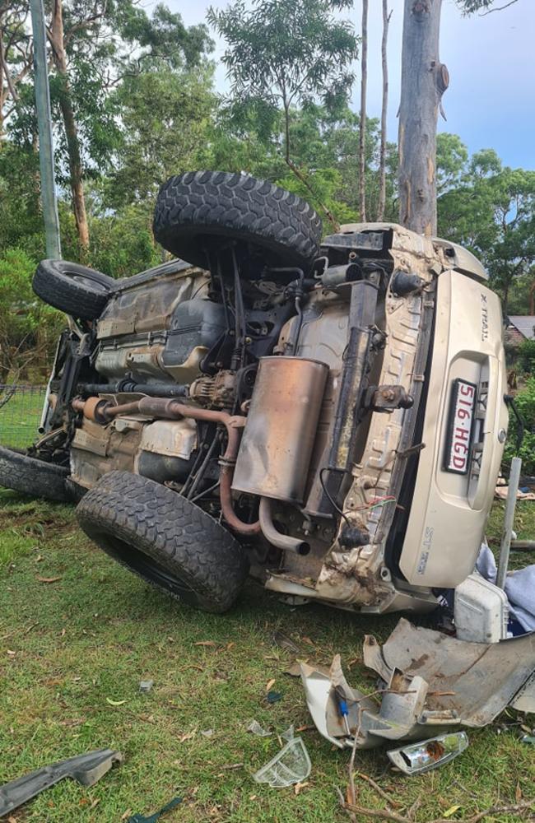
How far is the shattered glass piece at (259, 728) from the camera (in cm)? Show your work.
Edges: (250, 722), (270, 736)
True span: about 8.8 cm
Apparent span = sqrt((270 - 250)^2 + (736 - 722)^2) = 24 px
Focal length: about 560 px
Depth = focal length * true span / apparent span = 560 * 8.8 / 24 = 205.3 cm
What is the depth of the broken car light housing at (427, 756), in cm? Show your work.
Edges: (392, 765), (468, 742)
True span: about 26.5 cm
Apparent span = sqrt((468 - 392)^2 + (765 - 742)^2) = 79 px
Depth = focal length * true span / apparent span = 560 * 26.5 / 79 = 187.8 cm
